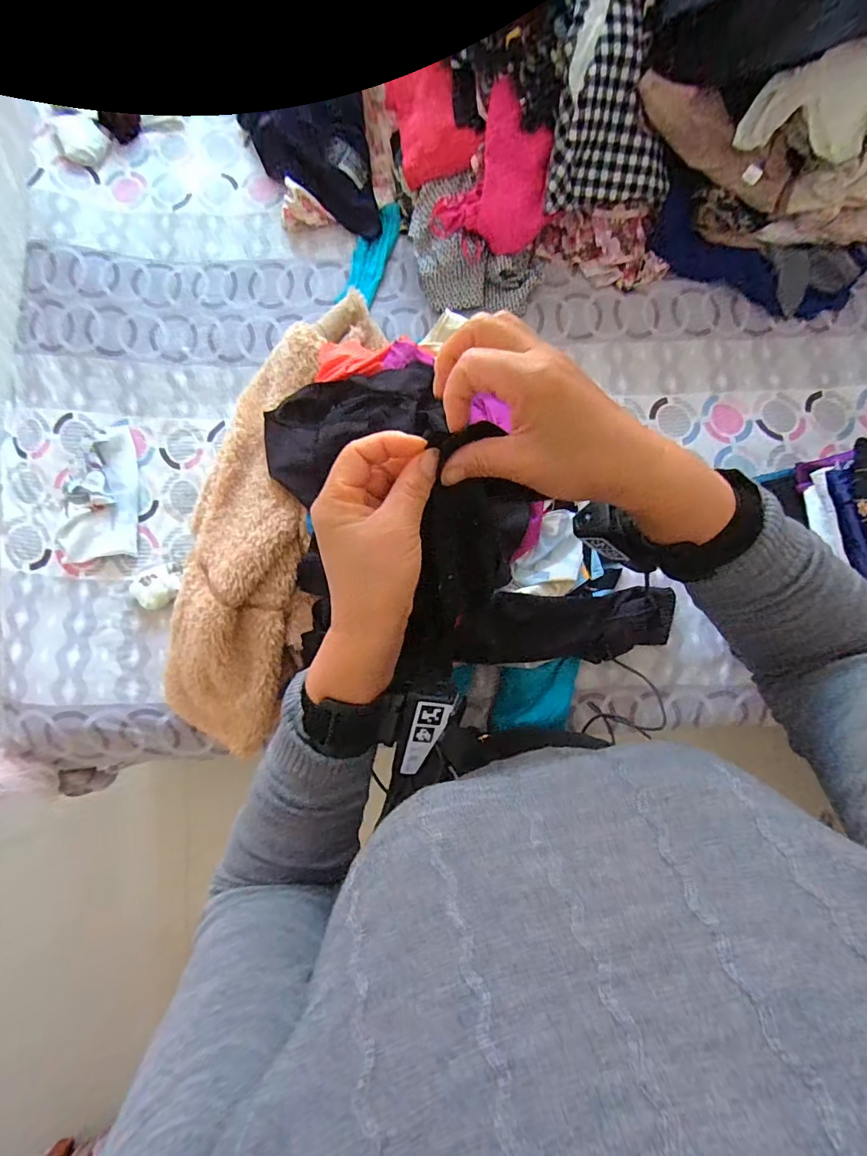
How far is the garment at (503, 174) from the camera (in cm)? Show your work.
Endpoints: (511, 82), (438, 235)
Physical size ≈ 31.5 cm
Size in pixels = √((511 - 438)² + (235 - 82)²) = 170 px
Focal length ≈ 480 px
Depth = focal length × physical size / size in pixels = 480 × 31.5 / 170 = 88.9 cm
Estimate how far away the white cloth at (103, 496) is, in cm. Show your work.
Endpoints: (102, 431), (96, 561)
Physical size ≈ 24.6 cm
Size in pixels = √((102 - 96)² + (561 - 431)²) = 130 px
Depth = focal length × physical size / size in pixels = 480 × 24.6 / 130 = 90.8 cm
